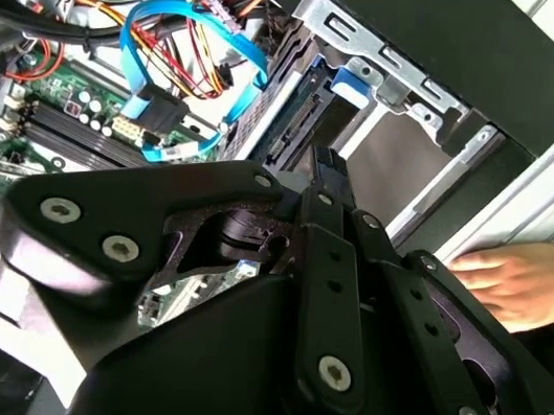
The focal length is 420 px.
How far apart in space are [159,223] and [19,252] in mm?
24

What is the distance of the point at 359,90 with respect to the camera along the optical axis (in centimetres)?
17.0

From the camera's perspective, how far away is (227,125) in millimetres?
267

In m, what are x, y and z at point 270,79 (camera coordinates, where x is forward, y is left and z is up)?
(0.238, 0.003, 0.074)

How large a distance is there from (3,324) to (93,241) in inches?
1.08

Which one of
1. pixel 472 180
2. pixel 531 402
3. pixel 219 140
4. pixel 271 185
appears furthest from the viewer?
pixel 219 140

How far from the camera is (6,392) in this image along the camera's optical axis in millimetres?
335

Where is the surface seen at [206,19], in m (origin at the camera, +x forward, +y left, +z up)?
(0.203, 0.034, 0.092)

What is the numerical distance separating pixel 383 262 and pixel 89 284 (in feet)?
0.223

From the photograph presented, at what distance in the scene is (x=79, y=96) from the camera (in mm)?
317

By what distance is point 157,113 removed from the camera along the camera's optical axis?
137 mm

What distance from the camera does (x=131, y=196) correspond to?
86mm

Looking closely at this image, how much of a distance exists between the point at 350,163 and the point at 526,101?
0.184 meters

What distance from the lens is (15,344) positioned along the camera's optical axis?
8.0cm

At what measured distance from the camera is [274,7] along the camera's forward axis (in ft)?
0.791

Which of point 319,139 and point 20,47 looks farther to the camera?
point 20,47

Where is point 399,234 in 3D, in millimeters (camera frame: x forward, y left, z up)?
(202, -61, -13)

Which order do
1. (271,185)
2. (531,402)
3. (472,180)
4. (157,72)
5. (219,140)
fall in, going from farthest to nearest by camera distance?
1. (157,72)
2. (219,140)
3. (472,180)
4. (271,185)
5. (531,402)

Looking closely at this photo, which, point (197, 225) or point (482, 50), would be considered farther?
point (482, 50)

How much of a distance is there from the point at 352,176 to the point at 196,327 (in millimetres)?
269

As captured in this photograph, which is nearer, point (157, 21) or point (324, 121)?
point (324, 121)

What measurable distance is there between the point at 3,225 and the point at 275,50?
0.772 ft

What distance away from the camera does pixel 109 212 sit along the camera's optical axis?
79 millimetres
